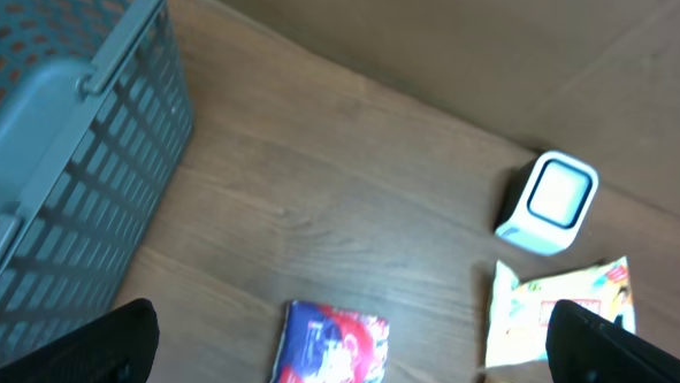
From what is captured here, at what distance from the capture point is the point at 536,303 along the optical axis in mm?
503

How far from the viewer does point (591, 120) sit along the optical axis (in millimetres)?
496

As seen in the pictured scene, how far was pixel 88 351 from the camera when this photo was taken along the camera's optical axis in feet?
0.227

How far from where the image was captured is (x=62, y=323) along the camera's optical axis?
34.6 centimetres

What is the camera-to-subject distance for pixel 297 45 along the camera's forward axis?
0.612 m

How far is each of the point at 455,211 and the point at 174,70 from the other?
1.357 feet

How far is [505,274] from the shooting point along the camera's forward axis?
0.527 meters

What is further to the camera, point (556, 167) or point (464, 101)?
point (464, 101)

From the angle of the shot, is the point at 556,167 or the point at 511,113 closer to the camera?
the point at 556,167

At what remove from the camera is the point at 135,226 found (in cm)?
43.0

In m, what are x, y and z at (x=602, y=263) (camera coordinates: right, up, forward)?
(0.398, -0.110, 0.556)

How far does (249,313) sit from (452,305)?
27.4cm

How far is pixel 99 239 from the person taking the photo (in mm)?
355

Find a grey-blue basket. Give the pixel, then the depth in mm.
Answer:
(56, 153), 247 mm

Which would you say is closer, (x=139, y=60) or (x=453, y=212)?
(x=139, y=60)

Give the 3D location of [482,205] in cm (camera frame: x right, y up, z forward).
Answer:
(21.7, -2.1, 56.4)

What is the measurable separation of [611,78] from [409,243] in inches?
12.56

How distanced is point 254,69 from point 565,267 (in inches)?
22.16
